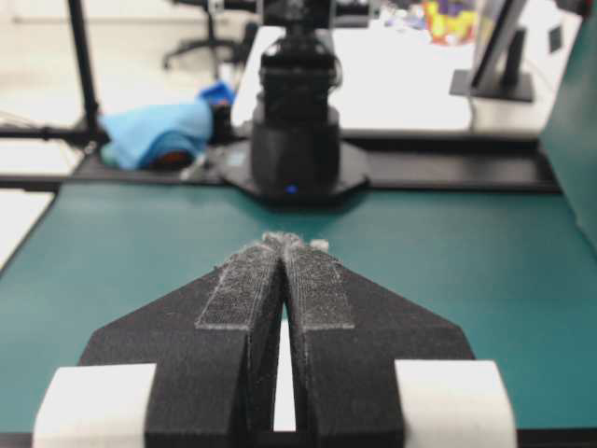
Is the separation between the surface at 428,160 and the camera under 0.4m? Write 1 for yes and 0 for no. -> 0
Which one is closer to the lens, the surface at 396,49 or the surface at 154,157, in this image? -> surface at 154,157
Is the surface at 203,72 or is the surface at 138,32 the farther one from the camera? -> surface at 138,32
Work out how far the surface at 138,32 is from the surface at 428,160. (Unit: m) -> 4.01
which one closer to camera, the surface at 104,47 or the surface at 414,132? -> surface at 414,132
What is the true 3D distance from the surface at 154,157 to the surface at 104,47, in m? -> 3.59
